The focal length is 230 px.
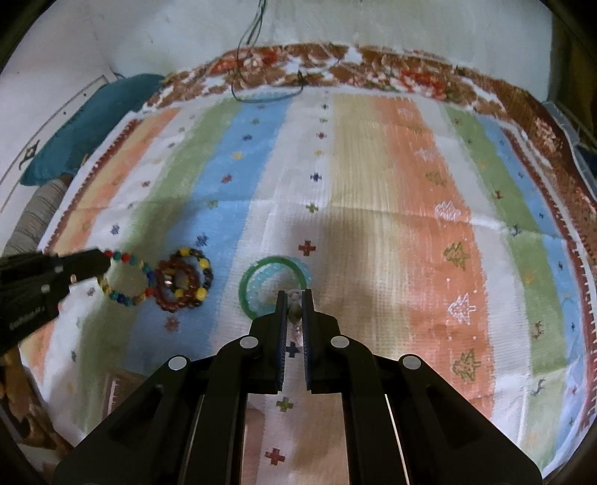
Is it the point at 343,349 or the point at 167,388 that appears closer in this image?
the point at 167,388

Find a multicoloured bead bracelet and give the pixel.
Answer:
[125,277]

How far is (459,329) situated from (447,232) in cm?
12.5

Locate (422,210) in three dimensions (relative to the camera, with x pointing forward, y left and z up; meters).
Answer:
(0.273, -0.167, 0.045)

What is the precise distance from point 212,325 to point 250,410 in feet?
0.324

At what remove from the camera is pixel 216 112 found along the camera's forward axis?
0.480m

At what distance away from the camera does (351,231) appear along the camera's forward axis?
26.6 cm

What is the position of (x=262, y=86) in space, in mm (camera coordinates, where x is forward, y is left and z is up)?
(541, 101, 450)

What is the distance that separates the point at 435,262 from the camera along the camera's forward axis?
234mm

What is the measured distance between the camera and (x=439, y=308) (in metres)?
0.208

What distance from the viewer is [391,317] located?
0.690 feet

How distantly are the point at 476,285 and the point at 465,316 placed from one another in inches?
1.74

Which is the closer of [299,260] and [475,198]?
[299,260]

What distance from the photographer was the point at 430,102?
1.458 ft

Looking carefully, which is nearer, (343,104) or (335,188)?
(335,188)

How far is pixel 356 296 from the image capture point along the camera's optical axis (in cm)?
22.6

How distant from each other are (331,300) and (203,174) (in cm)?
29.2

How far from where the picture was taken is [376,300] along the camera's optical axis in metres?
0.222
